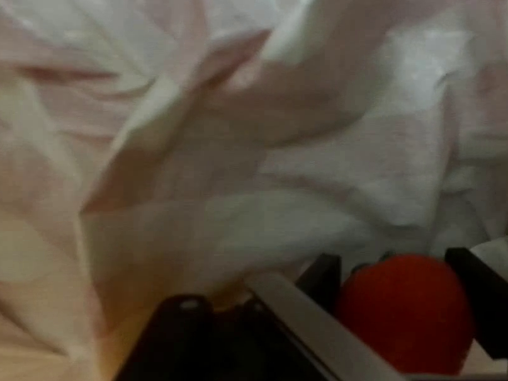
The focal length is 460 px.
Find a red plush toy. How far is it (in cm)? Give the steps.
Pixel: (403, 308)
Opposite edges: (364, 268), (467, 354)
Size in pixels = sqrt((467 - 364)^2 + (354 - 268)^2) = 134 px
Physical size ≈ 3.8 cm
Distance = focal length * physical size / size in pixels = 460 * 3.8 / 134 = 13.0 cm
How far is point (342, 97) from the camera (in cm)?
13.7
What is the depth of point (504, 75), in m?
0.142
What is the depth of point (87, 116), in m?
0.130
